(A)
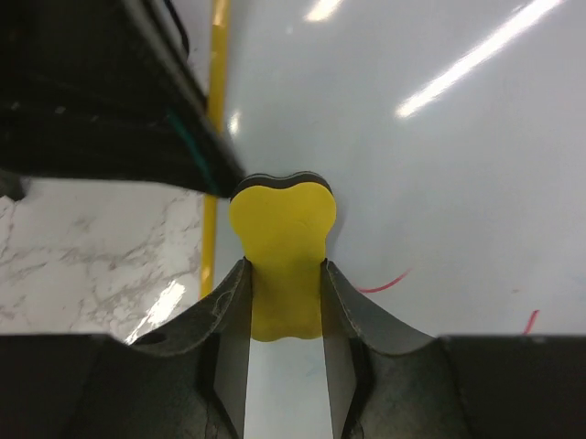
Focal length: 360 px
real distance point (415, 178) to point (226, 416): 5 inches
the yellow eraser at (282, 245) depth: 5 inches
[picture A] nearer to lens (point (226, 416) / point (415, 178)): point (226, 416)
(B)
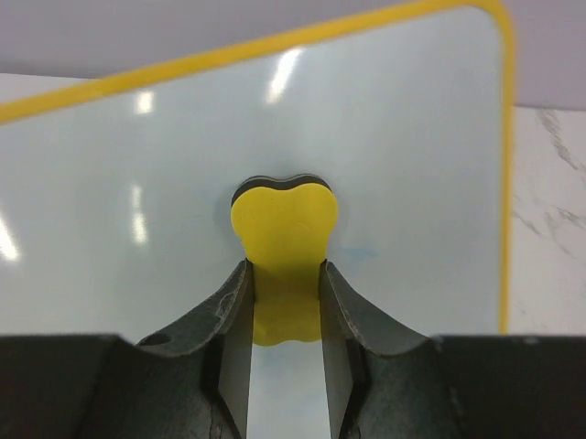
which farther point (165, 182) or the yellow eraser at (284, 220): point (165, 182)
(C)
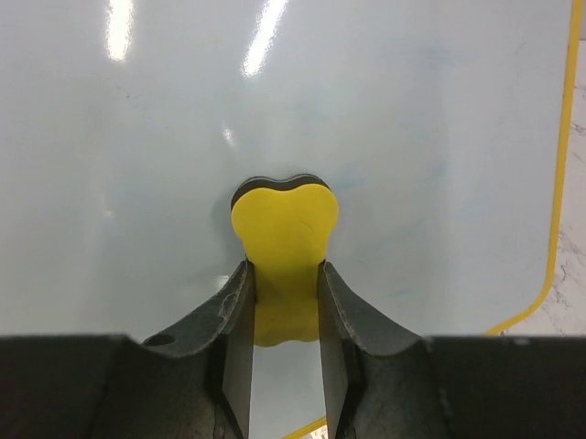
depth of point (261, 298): 6 inches
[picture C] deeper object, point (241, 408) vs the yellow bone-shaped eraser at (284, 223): the yellow bone-shaped eraser at (284, 223)
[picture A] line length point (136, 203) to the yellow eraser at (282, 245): 7 inches
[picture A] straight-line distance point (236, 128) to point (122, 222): 6 inches
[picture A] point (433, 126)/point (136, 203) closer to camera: point (433, 126)
